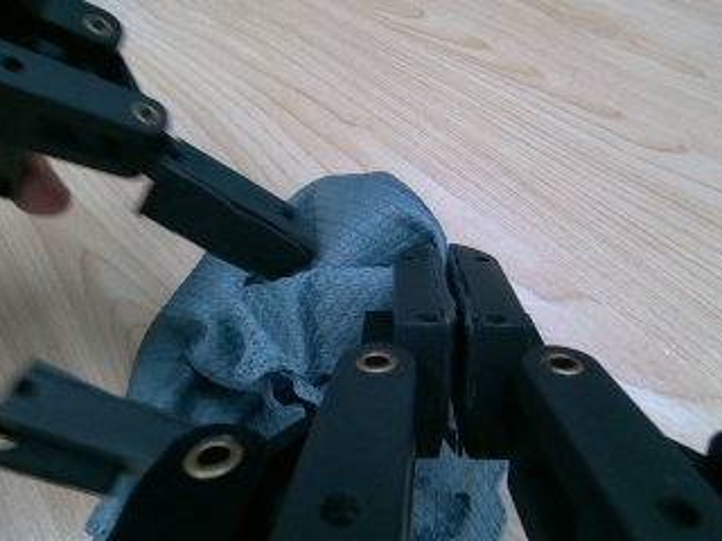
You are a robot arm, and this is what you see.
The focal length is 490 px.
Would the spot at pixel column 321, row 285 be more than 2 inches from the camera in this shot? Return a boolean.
true
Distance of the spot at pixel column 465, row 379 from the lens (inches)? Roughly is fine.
3 inches
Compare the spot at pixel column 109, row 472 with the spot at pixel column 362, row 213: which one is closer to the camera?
the spot at pixel column 109, row 472
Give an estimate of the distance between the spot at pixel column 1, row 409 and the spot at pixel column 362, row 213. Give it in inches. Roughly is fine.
3 inches
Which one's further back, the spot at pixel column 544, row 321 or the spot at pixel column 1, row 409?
the spot at pixel column 544, row 321
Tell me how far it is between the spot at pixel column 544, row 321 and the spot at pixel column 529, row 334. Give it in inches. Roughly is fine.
4 inches
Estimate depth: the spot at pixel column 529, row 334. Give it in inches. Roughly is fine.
3 inches
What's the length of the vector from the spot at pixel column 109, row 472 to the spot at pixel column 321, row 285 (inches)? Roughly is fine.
2 inches
